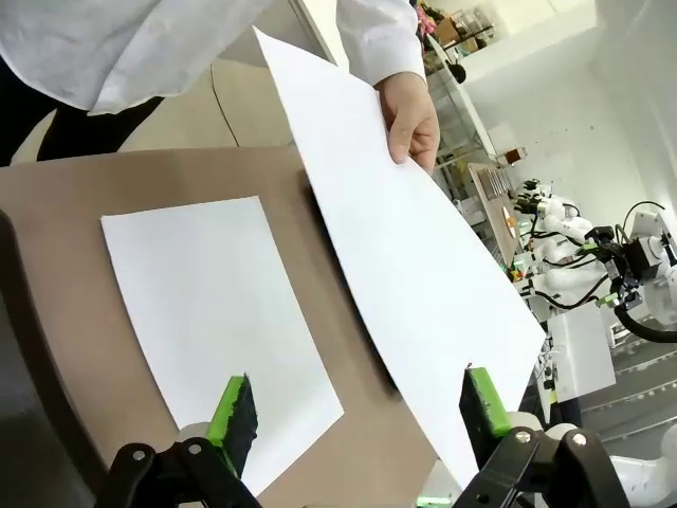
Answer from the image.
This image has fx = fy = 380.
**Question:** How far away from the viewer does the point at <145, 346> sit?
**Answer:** 288 millimetres

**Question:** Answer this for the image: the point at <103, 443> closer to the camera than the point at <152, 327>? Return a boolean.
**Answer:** true

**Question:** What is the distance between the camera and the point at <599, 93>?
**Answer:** 3491 millimetres

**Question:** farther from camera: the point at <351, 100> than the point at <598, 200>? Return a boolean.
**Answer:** false

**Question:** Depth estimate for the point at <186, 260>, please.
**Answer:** 352 millimetres

